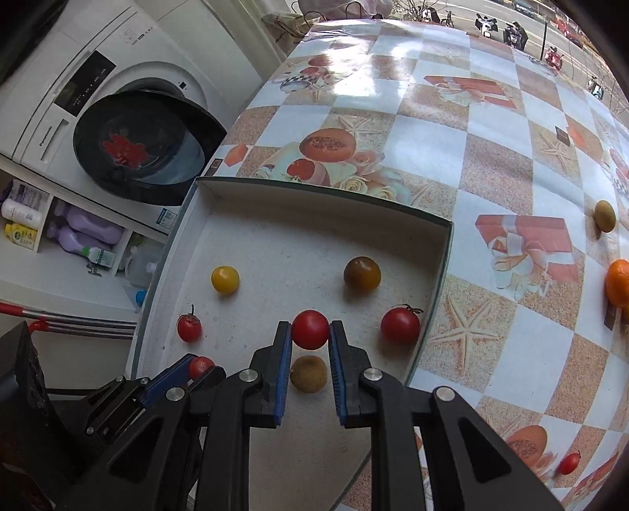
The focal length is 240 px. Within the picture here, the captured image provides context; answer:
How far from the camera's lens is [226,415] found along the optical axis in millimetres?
56

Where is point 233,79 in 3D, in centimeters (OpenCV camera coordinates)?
(-36.5, -91.9, 86.6)

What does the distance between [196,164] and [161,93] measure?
0.331 m

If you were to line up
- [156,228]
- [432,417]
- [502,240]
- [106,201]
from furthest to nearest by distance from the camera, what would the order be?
1. [156,228]
2. [106,201]
3. [502,240]
4. [432,417]

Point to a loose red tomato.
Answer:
(569,463)

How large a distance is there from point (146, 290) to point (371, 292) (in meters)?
0.885

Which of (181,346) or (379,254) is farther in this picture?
(181,346)

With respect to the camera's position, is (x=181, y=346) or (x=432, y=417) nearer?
(x=432, y=417)

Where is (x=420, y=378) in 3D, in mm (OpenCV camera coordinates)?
(71, 69, 130)

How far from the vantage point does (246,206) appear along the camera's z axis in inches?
8.01

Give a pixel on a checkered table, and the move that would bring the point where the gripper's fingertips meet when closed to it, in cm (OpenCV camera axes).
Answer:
[491, 165], offset (14.5, -11.8, 0.9)

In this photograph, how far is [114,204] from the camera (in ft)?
1.987

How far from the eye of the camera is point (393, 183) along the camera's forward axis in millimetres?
165

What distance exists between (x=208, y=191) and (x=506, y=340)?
271 millimetres

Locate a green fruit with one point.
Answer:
[604,215]

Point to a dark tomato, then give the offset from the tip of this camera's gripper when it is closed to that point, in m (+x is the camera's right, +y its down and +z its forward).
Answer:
(362, 273), offset (0.030, -0.033, 0.008)

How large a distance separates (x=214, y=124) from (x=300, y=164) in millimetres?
344

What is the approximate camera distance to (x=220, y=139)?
1.484ft

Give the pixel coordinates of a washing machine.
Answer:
[118,118]

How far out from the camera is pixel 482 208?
0.447 feet

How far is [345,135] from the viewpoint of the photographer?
0.189m

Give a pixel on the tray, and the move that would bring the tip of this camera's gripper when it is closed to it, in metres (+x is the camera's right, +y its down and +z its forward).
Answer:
(315,228), offset (0.004, -0.066, 0.046)

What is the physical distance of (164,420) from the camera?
5.0 centimetres
